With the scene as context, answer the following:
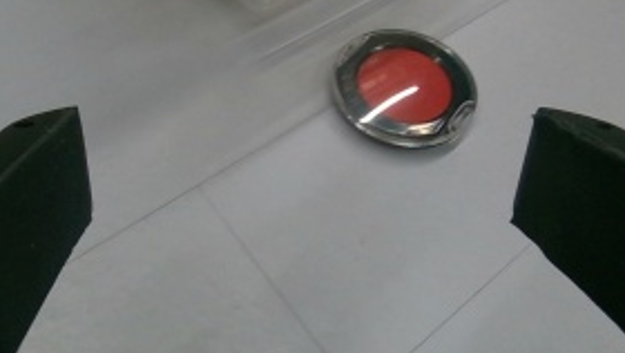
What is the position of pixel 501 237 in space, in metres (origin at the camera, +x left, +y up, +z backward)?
(-0.070, -0.023, -0.187)

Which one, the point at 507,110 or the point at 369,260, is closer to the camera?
the point at 369,260

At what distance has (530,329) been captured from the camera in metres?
0.17

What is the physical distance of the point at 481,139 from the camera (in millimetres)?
209

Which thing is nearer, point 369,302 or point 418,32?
point 369,302

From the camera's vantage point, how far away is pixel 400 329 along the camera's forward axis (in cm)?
16.5

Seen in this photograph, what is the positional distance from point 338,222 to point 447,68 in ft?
0.29

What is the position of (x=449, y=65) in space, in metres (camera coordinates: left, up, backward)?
(-0.059, 0.048, -0.216)

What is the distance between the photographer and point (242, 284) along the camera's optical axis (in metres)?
0.17

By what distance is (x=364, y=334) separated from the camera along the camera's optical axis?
6.39 inches

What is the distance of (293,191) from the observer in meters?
0.19

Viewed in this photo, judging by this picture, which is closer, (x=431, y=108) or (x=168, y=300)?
(x=168, y=300)

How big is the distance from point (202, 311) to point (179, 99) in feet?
0.30

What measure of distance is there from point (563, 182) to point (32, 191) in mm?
88

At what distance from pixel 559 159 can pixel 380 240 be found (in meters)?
0.10

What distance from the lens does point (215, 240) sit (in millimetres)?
172

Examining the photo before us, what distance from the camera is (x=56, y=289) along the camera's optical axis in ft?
0.51

